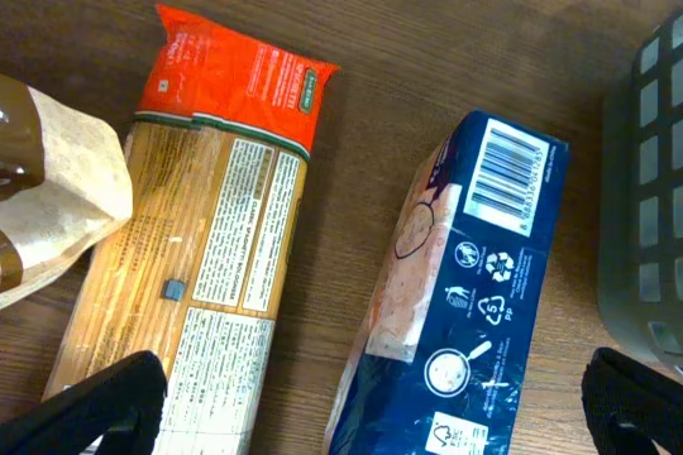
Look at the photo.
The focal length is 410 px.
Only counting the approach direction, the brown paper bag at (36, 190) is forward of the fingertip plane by 90 mm.
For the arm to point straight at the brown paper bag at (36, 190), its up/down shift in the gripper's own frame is 11 mm up.
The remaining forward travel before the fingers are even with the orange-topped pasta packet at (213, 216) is 93 mm.
